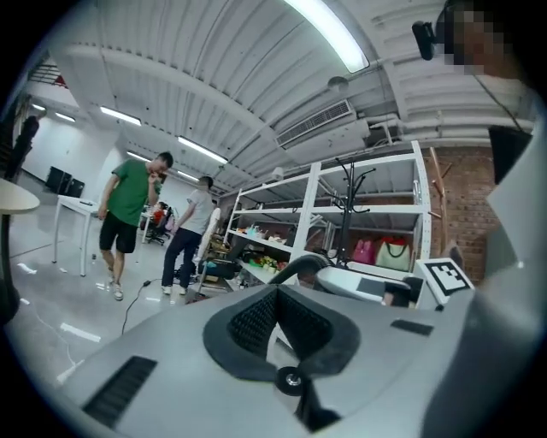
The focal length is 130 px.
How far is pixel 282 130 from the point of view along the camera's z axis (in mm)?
2069

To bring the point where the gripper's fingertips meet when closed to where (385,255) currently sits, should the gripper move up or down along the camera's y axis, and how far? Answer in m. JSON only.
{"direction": "down", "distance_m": 0.184}

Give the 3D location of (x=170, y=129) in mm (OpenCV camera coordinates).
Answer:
(-2678, -2319, 2335)

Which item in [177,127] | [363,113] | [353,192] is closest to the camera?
[353,192]

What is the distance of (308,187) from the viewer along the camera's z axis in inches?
53.70

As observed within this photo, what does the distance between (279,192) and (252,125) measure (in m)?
1.259

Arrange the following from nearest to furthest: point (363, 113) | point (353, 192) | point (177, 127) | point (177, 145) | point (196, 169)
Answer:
1. point (353, 192)
2. point (363, 113)
3. point (177, 127)
4. point (177, 145)
5. point (196, 169)

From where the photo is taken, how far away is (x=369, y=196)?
4.580 feet

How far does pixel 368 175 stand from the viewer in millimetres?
1081

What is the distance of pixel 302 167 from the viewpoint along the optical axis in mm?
2323

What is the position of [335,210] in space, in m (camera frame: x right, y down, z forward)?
(0.515, -0.082, 1.051)

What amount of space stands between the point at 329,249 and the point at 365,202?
2.536 feet

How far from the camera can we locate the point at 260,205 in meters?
2.349

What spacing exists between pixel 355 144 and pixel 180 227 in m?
2.611

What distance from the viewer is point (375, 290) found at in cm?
9.9

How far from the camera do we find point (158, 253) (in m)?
2.405

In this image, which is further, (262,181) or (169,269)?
(262,181)

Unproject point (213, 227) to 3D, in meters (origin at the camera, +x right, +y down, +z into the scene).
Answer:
(-1.680, 0.182, 3.277)

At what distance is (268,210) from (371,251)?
52.49 inches

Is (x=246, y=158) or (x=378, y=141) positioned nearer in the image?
(x=378, y=141)

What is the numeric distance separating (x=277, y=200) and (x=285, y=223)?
0.589m

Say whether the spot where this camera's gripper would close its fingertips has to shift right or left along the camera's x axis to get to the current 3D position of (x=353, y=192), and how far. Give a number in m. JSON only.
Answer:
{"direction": "right", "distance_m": 0.528}

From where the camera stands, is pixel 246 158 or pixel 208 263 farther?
pixel 246 158

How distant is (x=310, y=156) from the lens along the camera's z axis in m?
2.067

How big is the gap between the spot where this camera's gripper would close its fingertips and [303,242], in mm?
1149

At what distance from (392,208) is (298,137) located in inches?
67.62

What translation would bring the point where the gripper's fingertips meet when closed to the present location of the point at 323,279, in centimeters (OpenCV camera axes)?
(4.8, 1.6, 2.9)
